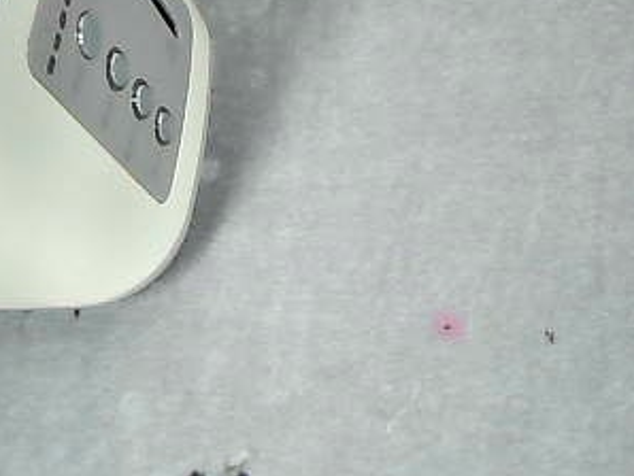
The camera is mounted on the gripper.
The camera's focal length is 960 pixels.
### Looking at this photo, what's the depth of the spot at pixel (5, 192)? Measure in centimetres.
about 28.7 centimetres

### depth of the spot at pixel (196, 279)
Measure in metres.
about 0.400 metres

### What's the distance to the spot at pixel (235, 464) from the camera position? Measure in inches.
about 14.5 inches

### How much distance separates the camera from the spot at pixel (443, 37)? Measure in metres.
about 0.413 metres

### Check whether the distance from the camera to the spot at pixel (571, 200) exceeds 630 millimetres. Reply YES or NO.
NO

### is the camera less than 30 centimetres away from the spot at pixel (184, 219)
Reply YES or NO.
NO

